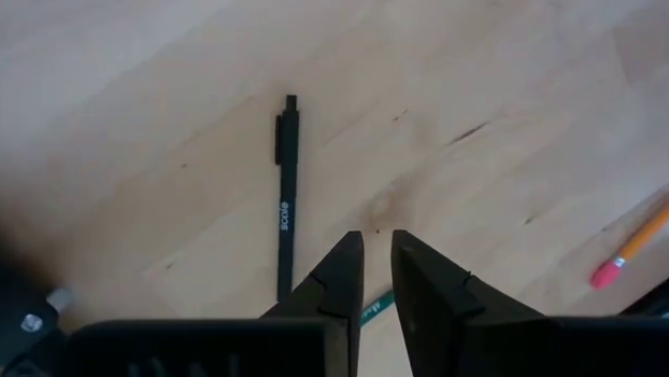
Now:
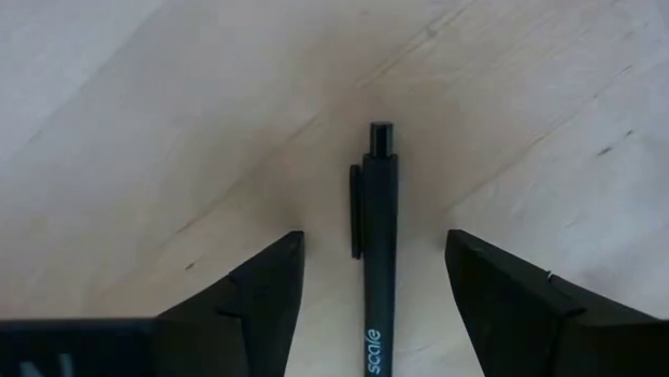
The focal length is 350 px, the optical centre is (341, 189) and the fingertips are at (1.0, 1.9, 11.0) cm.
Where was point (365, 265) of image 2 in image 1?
[281, 170]
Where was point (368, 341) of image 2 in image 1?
[281, 210]
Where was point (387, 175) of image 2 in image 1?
[295, 122]
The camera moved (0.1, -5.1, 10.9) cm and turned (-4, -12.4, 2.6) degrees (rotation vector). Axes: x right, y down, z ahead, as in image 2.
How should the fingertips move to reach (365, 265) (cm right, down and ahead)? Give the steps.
Same point in image 1: (281, 170)
Lens distortion: small
Without the rotation = (281, 170) rotated by (4, 12.4, -2.6) degrees = (356, 147)
Disparity in y = 147 - 265 = -118 px
Pixels from centre = 147 - 189 = -42 px
Depth = (focal length · move down - pixels from centre · move ahead) / disparity = (350 · (-5.1) - (-42) · 10.9) / (-118) = (-1785 - (-457.8)) / (-118) = -1327.2 / (-118) = 11.2 cm
Right of the camera = (x - centre x) · depth / focal length = (365 - 341) · 11.2 / 350 = 0.8 cm
Down from the camera = (y - centre y) · depth / focal length = (265 - 189) · 11.2 / 350 = 2.4 cm
Offset = (right, down, depth) - fingertips = (0.8, 2.4, 11.2) - (1.0, 1.9, 11.0) = (-0.2, 0.5, 0.2) cm
Would the fingertips close on that exact spot? yes
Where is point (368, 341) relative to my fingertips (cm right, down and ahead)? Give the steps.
Same point in image 1: (281, 210)
Lens distortion: small
Without the rotation = (281, 210) rotated by (4, 12.4, -2.6) degrees = (358, 186)
Disparity in y = 186 - 341 = -155 px
Pixels from centre = 186 - 189 = -3 px
Depth = (focal length · move down - pixels from centre · move ahead) / disparity = (350 · (-5.1) - (-3) · 10.9) / (-155) = (-1785 - (-32.7)) / (-155) = -1752.3 / (-155) = 11.3 cm
Right of the camera = (x - centre x) · depth / focal length = (368 - 341) · 11.3 / 350 = 0.9 cm
Down from the camera = (y - centre y) · depth / focal length = (341 - 189) · 11.3 / 350 = 4.9 cm
Offset = (right, down, depth) - fingertips = (0.9, 4.9, 11.3) - (1.0, 1.9, 11.0) = (-0.1, 3.0, 0.3) cm
Would the fingertips close on that exact spot? no
